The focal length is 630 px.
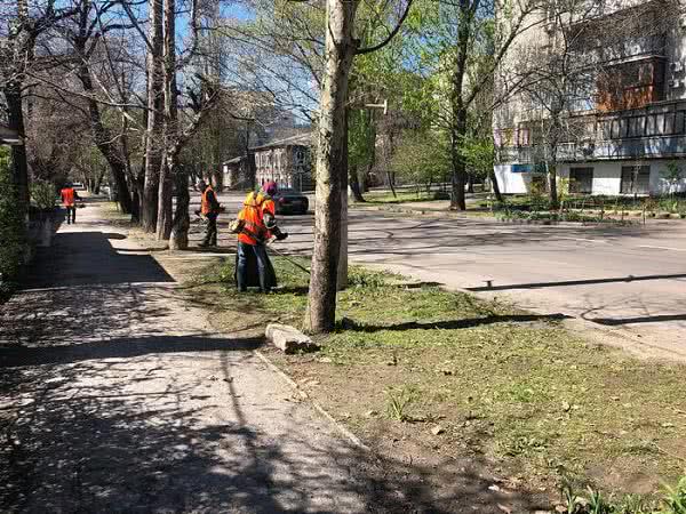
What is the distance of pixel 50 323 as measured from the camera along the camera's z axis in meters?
7.39

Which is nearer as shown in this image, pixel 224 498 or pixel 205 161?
pixel 224 498

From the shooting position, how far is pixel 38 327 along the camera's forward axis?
23.7 ft

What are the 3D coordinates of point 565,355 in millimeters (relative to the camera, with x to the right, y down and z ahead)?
(2038, 906, 5805)

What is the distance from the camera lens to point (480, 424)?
4328 millimetres

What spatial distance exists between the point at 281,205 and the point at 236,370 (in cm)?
2806

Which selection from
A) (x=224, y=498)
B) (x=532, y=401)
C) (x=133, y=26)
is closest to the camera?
(x=224, y=498)

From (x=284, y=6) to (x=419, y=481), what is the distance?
395 inches

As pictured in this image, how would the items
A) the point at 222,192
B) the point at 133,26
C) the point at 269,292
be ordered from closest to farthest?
the point at 269,292 → the point at 133,26 → the point at 222,192

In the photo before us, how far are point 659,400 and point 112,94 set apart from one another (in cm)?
1927

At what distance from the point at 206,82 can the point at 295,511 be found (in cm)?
1278

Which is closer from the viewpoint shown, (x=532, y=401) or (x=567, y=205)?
(x=532, y=401)

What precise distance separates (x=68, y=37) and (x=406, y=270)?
33.7ft

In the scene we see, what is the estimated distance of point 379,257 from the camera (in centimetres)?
1486

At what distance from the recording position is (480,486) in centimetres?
355

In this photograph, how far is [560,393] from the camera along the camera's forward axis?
15.8 ft

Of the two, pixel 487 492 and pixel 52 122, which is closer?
pixel 487 492

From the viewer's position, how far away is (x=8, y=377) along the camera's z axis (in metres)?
5.43

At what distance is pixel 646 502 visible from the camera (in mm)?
3297

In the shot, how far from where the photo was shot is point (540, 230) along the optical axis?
72.0ft

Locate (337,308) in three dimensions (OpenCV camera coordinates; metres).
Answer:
(-0.07, 0.67, 8.11)

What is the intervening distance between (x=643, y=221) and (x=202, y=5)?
59.9ft

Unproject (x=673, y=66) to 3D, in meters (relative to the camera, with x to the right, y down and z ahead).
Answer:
(18.21, -10.47, 34.84)
